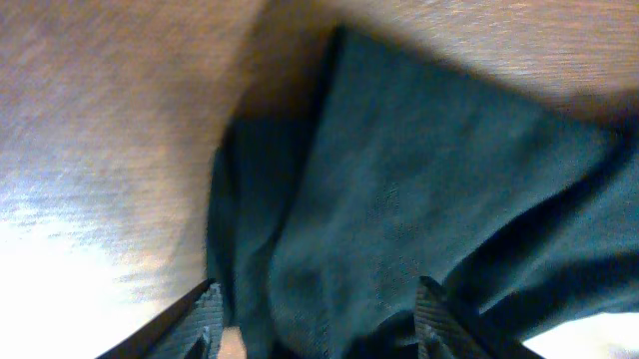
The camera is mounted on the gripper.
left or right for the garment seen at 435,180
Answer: Right, judging by the image.
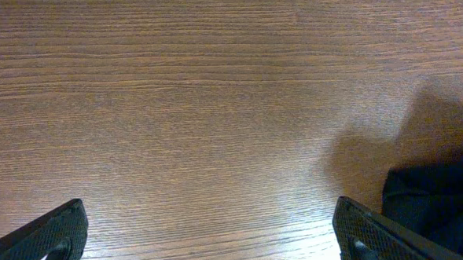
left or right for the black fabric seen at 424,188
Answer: Right, judging by the image.
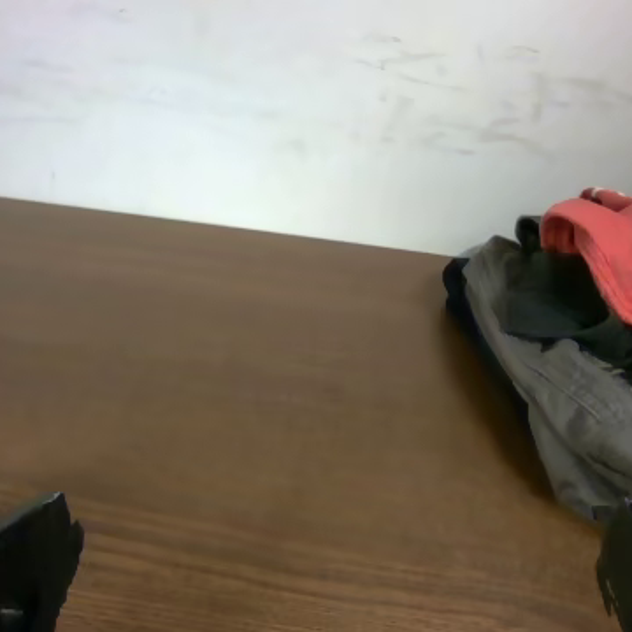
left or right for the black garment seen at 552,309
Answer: Right, judging by the image.
